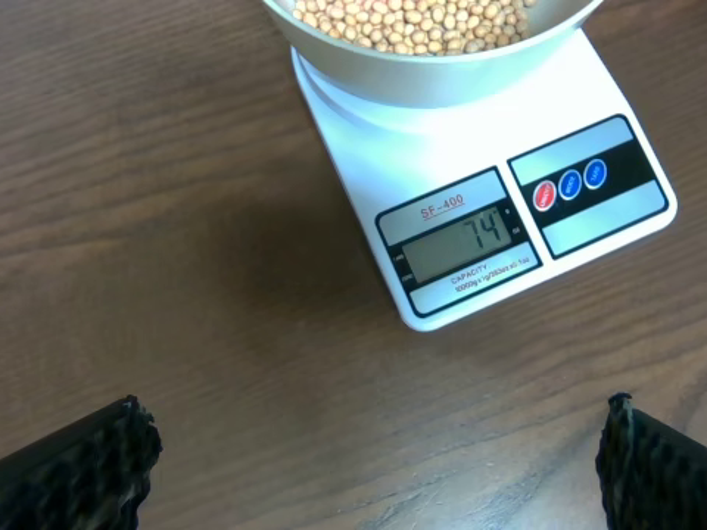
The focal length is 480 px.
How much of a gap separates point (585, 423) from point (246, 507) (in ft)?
0.548

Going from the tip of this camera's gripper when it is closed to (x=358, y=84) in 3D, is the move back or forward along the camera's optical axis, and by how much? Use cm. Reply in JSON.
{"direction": "forward", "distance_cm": 9.8}

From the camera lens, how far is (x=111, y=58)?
11.58 inches

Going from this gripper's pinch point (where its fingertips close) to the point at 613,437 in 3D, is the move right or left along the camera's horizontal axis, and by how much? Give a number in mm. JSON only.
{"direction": "right", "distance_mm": 48}

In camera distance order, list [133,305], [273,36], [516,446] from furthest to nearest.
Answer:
[273,36] > [133,305] > [516,446]

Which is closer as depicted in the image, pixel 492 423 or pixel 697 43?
pixel 492 423

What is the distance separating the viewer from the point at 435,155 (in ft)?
0.781

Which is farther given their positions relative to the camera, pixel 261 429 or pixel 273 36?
pixel 273 36

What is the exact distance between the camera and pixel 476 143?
0.780ft

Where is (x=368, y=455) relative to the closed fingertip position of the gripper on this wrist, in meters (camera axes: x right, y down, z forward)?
(0.003, 0.058, 0.134)

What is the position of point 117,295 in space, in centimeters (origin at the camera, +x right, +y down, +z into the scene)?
(-12.4, 1.6, 25.8)

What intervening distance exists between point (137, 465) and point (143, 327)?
0.169m

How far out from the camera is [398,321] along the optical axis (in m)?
0.243

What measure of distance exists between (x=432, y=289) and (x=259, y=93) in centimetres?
15.3

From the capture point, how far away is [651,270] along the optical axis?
9.36 inches

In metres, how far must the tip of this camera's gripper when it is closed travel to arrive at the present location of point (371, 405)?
0.144

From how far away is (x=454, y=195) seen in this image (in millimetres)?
234

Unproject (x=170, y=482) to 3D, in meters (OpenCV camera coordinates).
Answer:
(-0.088, 0.105, 0.234)

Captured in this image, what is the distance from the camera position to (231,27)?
293mm

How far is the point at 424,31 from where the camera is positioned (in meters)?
0.234

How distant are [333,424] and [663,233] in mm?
197

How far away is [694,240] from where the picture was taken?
0.786 feet

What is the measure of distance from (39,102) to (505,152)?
0.270m

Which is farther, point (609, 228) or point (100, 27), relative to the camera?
point (100, 27)

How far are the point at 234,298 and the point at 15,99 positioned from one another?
18.4 cm

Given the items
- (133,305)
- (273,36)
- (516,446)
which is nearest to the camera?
(516,446)

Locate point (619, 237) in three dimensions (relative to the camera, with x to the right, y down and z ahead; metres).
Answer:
(0.132, -0.014, 0.229)
